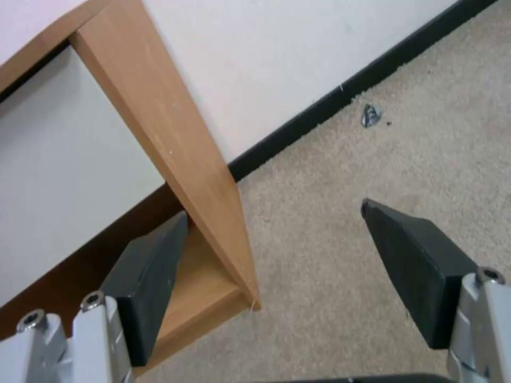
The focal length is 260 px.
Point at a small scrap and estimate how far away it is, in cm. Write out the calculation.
Location: (371, 116)
Endpoints: (367, 127), (375, 106)
Size in pixels = √((375 − 367)² + (127 − 106)²) = 22 px
Real size ≈ 6.0 cm
Distance = focal length × real size / size in pixels = 260 × 6.0 / 22 = 70.9 cm
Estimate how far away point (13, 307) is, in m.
0.470
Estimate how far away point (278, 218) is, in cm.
63.0
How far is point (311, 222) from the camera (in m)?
0.582
